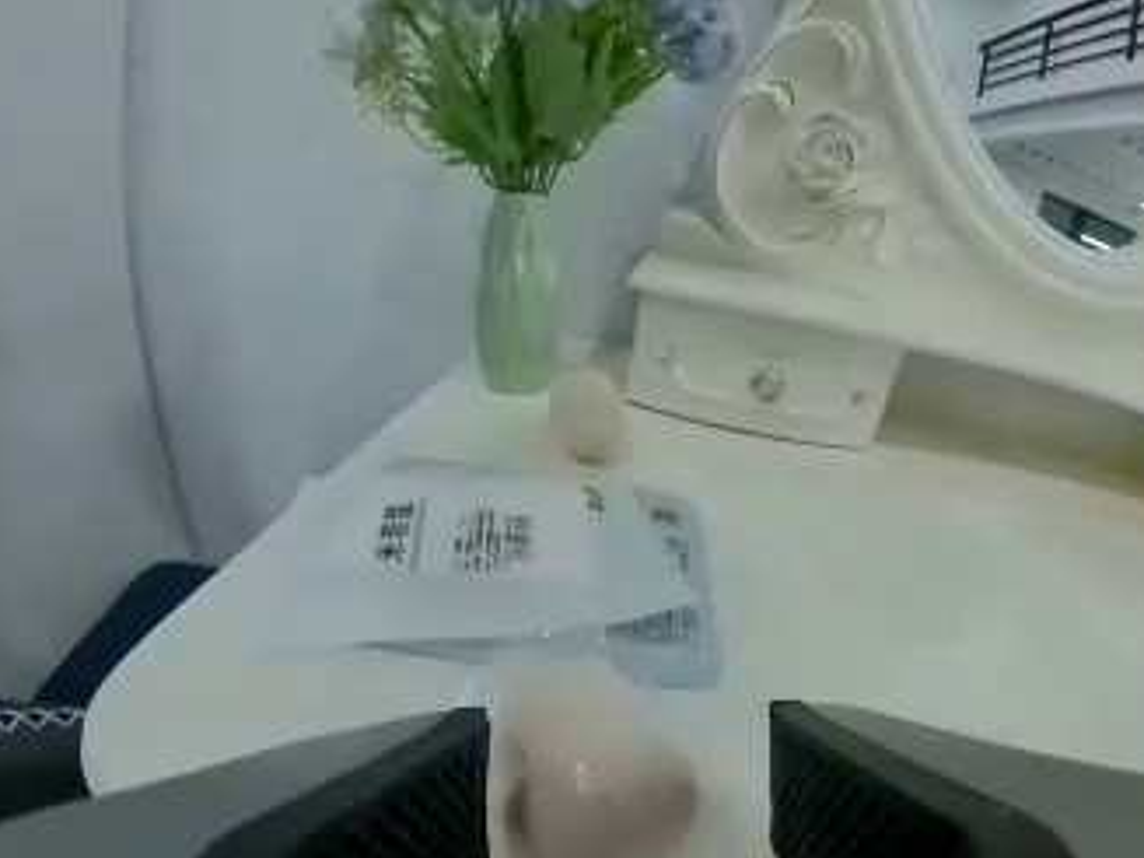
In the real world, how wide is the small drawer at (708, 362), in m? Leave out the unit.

0.068

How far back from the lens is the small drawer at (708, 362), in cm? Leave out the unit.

31.7

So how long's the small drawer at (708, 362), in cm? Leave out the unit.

16.4

